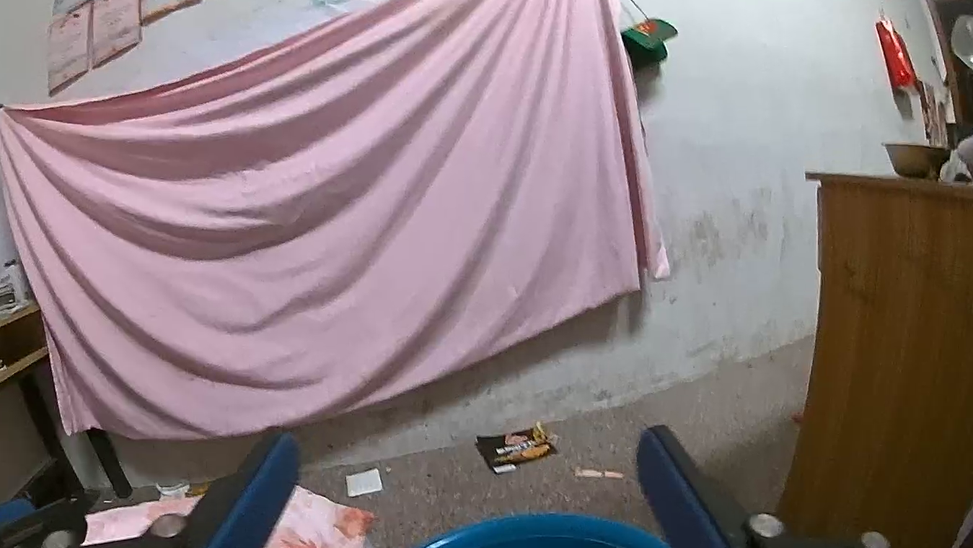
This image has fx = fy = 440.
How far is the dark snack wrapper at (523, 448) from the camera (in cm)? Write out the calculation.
Physical size ≈ 20.8 cm
Endpoints: (482, 457), (553, 442)
Size in pixels = √((553 − 482)² + (457 − 442)²) = 73 px
Distance = focal length × physical size ÷ size in pixels = 440 × 20.8 ÷ 73 = 125.4 cm
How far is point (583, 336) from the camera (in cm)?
125.2
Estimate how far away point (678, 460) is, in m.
0.091
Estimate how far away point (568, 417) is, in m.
1.308
